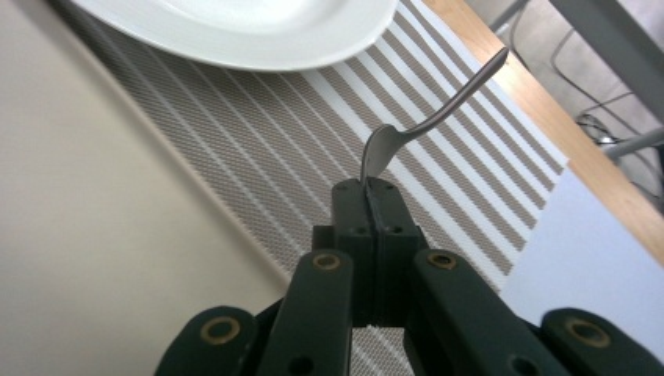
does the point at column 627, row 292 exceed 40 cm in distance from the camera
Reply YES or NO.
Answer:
NO
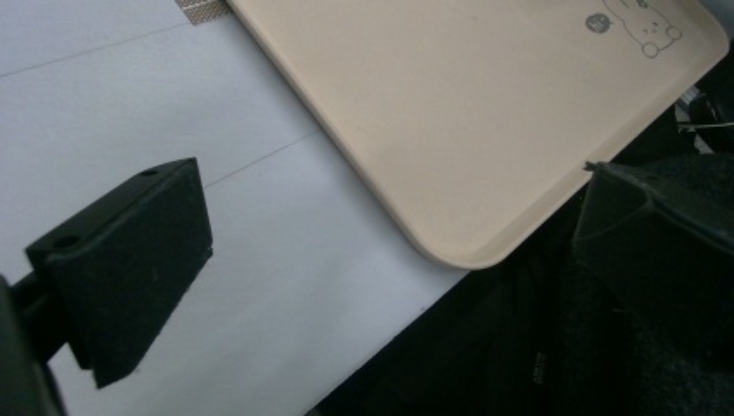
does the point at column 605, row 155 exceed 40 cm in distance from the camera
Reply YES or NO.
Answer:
NO
